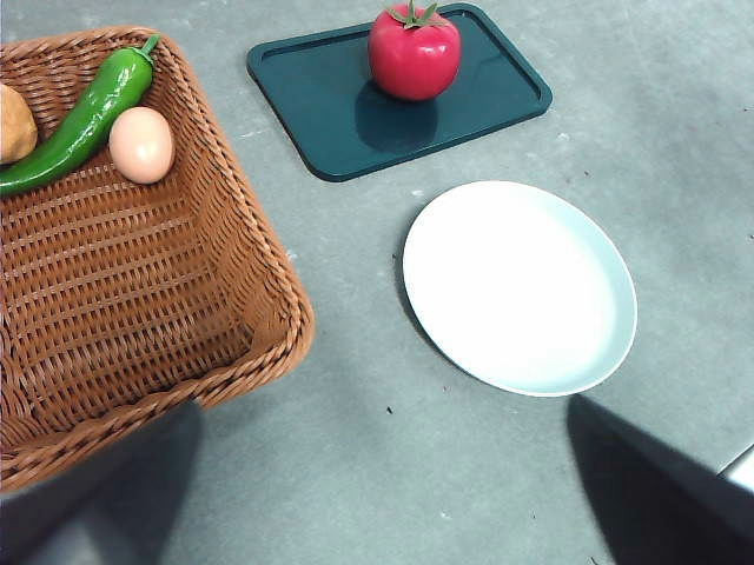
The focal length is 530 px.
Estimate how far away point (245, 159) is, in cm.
44.1
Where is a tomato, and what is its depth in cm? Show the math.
Position in the image: (415, 50)
Edge pixels: (369, 50), (460, 50)
Apparent span = 460 - 369 = 91 px
Real span ≈ 7.9 cm
Depth = focal length * real span / apparent span = 530 * 7.9 / 91 = 46.0 cm
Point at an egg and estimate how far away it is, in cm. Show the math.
Position in the image: (143, 147)
Edge pixels: (132, 109), (151, 183)
Apparent span = sqrt((151 - 132)^2 + (183 - 109)^2) = 76 px
Real span ≈ 5.2 cm
Depth = focal length * real span / apparent span = 530 * 5.2 / 76 = 36.3 cm
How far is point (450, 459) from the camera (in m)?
0.35
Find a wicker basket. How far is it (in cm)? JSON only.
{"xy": [153, 297], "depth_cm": 36.1}
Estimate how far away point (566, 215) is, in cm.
45.6
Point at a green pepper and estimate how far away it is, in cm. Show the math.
Position in the image: (119, 85)
Edge pixels: (17, 193), (148, 54)
Apparent span = sqrt((148 - 17)^2 + (193 - 54)^2) = 191 px
Real span ≈ 13.2 cm
Depth = focal length * real span / apparent span = 530 * 13.2 / 191 = 36.6 cm
